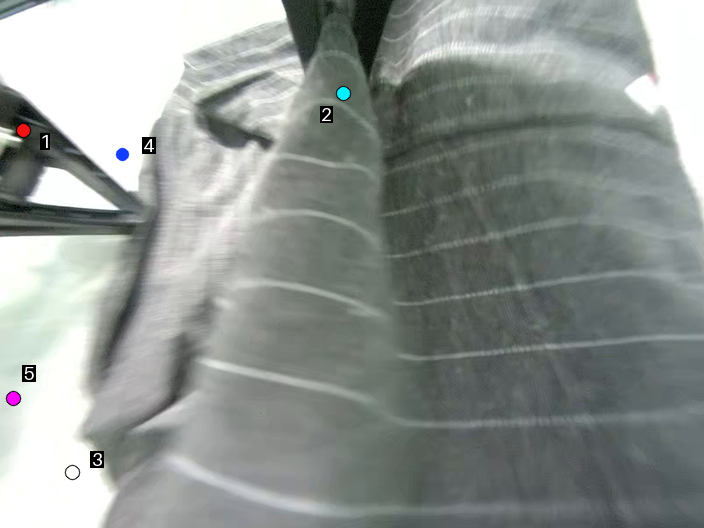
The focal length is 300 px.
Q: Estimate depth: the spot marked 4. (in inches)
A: 9.5
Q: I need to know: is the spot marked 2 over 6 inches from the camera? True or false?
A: False.
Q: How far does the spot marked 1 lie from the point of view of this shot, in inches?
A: 5.8
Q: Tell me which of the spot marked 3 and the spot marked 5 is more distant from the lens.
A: spot marked 5
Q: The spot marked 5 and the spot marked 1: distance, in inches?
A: 6.6
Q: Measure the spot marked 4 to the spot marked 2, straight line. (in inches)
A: 9.7
